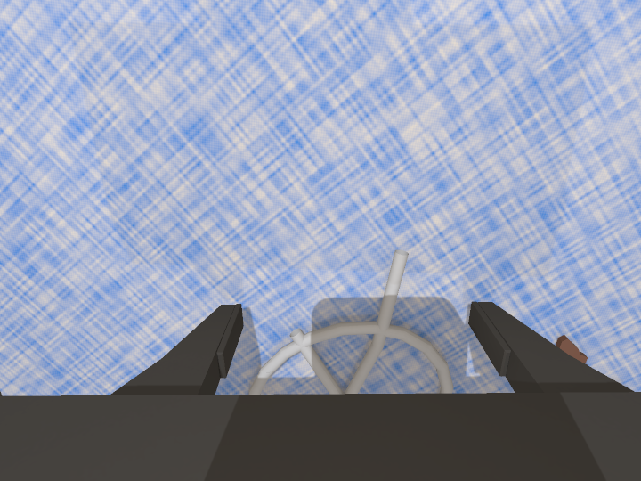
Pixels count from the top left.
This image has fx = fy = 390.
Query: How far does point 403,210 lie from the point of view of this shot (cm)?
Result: That's 13.1 cm.
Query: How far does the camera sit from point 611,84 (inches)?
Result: It's 4.5 in away.
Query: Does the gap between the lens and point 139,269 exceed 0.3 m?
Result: no
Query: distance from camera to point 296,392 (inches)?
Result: I'd estimate 6.3 in.
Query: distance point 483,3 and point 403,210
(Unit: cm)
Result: Best guess: 6.2 cm.
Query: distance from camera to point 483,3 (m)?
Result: About 0.109 m from the camera.
